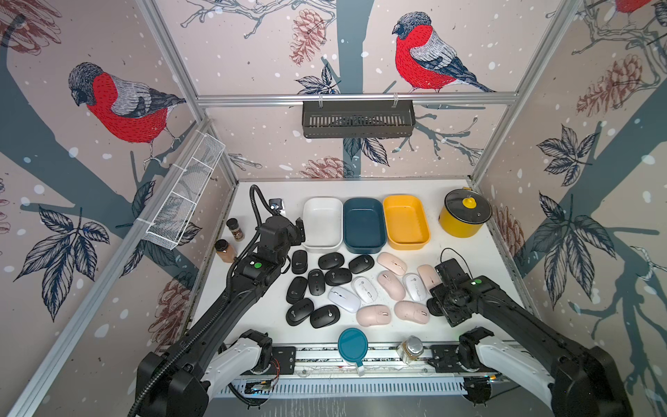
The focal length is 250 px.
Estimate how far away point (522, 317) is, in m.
0.505
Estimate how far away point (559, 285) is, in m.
0.774
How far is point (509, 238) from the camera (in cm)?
102.3
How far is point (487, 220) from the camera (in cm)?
92.8
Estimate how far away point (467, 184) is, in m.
1.221
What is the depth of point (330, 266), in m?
0.927
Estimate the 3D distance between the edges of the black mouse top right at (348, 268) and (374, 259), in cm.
10.1
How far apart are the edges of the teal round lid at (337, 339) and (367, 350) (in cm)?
8.8
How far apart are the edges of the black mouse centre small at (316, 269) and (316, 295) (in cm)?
8.8
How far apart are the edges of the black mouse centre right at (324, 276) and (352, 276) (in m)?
0.101
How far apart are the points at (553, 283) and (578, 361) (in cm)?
45.7
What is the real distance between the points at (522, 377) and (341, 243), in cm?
60.1
